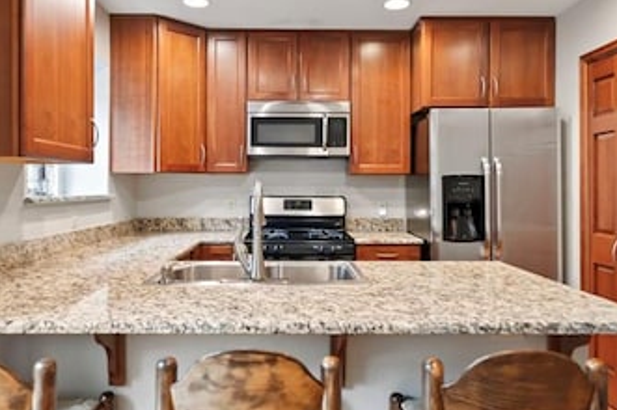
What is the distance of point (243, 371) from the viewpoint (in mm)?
1093

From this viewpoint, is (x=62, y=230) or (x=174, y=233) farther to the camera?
(x=174, y=233)

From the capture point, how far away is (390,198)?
13.5 ft

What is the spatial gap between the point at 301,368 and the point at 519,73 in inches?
118

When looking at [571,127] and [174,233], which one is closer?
[571,127]

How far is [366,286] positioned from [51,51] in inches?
54.4

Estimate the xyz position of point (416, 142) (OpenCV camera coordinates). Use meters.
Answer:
(0.78, -0.46, 3.71)

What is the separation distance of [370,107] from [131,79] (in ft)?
5.55

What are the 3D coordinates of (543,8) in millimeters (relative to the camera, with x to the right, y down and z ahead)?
(1493, -1261, 3244)

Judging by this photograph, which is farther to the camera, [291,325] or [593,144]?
[593,144]

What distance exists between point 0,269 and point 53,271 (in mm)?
189

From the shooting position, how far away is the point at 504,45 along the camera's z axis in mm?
3421

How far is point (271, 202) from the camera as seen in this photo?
12.7 ft

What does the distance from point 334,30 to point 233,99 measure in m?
0.89

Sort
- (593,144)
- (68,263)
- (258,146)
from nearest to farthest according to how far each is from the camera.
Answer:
(68,263)
(593,144)
(258,146)

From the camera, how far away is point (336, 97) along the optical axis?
3.73 m

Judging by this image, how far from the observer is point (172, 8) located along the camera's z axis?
3.20 metres

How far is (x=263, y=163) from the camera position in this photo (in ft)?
13.1

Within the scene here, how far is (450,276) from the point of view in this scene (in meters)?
1.92

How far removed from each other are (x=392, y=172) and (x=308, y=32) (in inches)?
46.9

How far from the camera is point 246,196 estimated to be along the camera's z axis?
13.3 ft

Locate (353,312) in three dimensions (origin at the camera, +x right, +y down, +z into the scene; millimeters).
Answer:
(117, 282, 1382)

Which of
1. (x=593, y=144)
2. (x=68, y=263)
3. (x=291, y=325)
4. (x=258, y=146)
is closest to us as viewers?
(x=291, y=325)
